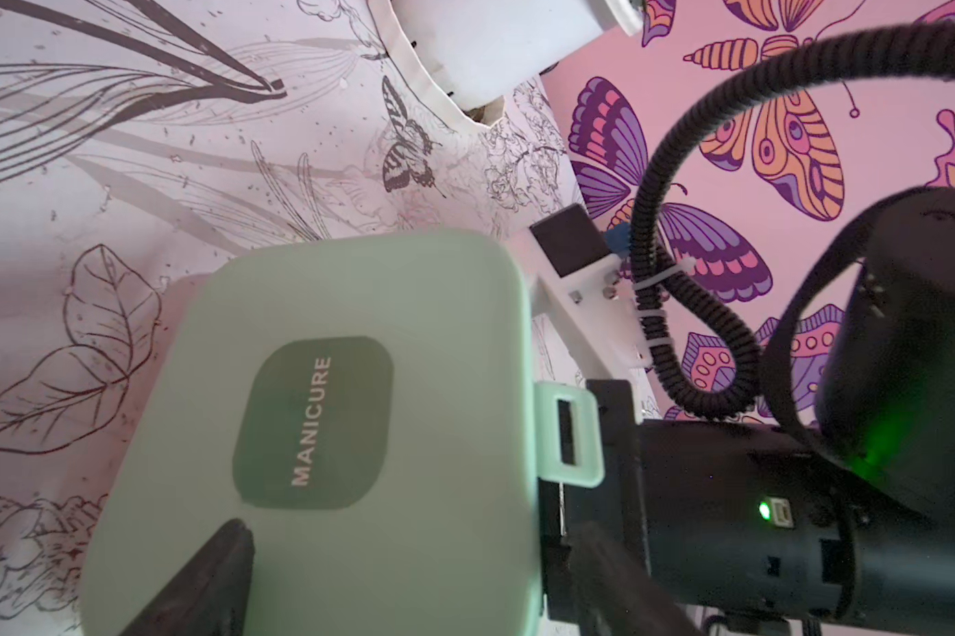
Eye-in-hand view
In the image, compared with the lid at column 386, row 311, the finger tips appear lower.
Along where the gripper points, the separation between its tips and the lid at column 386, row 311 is 1.8 inches.
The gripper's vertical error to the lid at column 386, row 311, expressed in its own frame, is 1.1 inches up.
